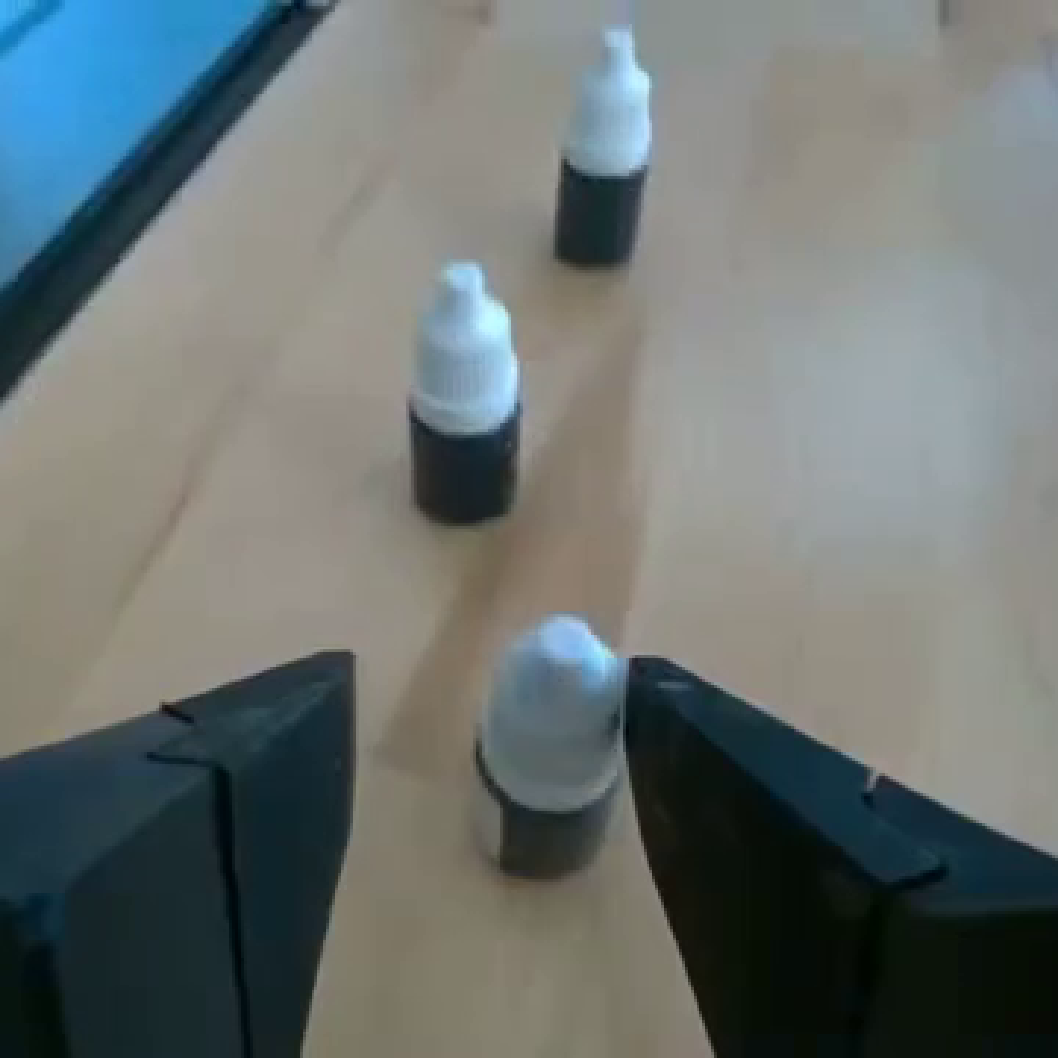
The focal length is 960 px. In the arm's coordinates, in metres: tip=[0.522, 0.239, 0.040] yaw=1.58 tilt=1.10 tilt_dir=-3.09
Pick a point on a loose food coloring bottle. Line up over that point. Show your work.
Loose food coloring bottle: pixel (551, 747)
Where the gripper would land: (507, 713)
Offset right in the image ≈ 0.005 m
Offset up in the image ≈ -0.003 m
Image right, in the arm's axes = (cos(yaw), sin(yaw)) = (cos(1.58), sin(1.58)) = (-0.009, 1.000)
Image up, in the arm's axes = (-sin(yaw), cos(yaw)) = (-1.000, -0.009)
Move = offset right × image right + offset up × image up = 0.005 × (-0.009, 1.000) + (-0.003) × (-1.000, -0.009) = (0.003, 0.005) m
New position = tip + move = (0.522, 0.239) + (0.003, 0.005) = (0.525, 0.244) m
Distance to move = √(0.003² + 0.005²) = 0.006 m
Lined up before the move (within 0.02 m)? 0.006 < 0.02, so yes
